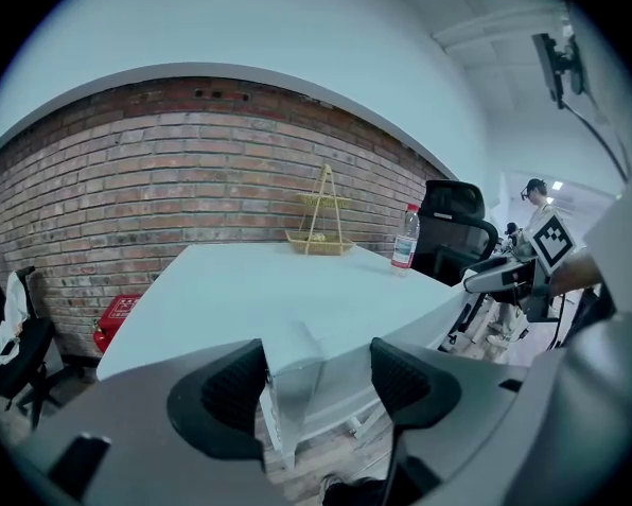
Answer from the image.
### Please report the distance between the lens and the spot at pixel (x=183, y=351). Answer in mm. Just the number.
146

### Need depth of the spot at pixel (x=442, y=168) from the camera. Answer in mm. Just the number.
1009

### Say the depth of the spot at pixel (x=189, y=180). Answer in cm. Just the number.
50

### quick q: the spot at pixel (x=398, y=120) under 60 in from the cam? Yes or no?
Yes.

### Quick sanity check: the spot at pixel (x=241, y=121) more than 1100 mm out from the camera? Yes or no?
No.

